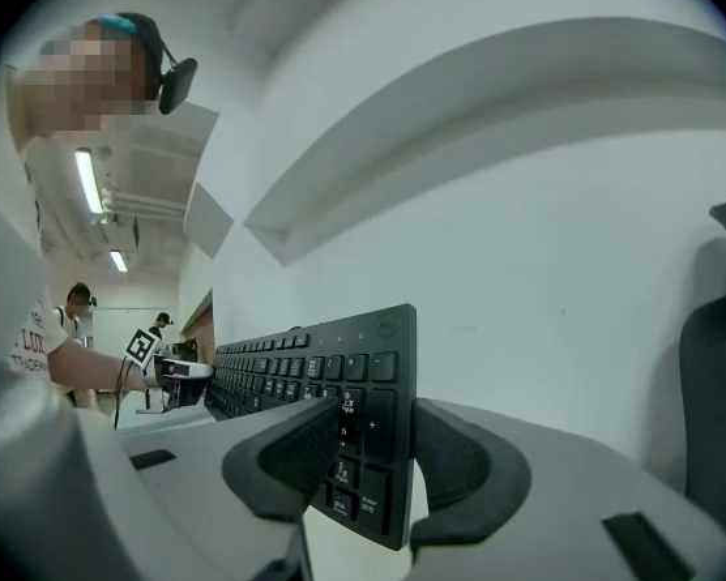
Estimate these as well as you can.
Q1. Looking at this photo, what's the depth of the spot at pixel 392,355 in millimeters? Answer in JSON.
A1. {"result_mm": 104}

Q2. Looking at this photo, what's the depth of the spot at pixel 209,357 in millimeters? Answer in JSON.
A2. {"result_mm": 1843}

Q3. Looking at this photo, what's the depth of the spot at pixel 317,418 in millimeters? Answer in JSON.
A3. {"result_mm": 84}

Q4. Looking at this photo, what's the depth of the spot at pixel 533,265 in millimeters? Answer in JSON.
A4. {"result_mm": 263}

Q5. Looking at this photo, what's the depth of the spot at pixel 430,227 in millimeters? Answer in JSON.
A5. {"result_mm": 389}

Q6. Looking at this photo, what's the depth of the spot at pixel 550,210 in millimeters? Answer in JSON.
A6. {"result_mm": 243}

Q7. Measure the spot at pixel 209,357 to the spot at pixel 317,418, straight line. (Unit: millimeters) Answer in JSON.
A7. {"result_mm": 2527}

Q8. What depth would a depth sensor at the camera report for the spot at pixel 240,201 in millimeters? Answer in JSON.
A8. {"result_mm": 611}

